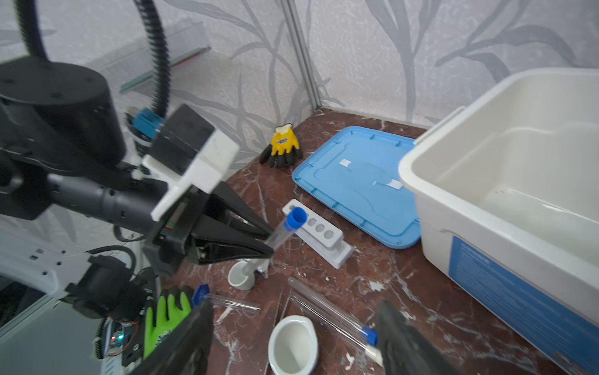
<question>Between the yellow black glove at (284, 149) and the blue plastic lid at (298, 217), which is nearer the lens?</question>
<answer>In this photo, of the blue plastic lid at (298, 217) and the yellow black glove at (284, 149), the one closer to the camera is the blue plastic lid.</answer>
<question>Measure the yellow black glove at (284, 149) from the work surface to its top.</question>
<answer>The yellow black glove at (284, 149) stands 0.04 m high.</answer>
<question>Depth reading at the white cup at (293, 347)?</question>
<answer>Measured from the camera, the white cup at (293, 347) is 0.31 m away.</answer>
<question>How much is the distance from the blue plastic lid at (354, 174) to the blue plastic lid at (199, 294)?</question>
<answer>The estimated distance from the blue plastic lid at (199, 294) to the blue plastic lid at (354, 174) is 0.40 m.</answer>
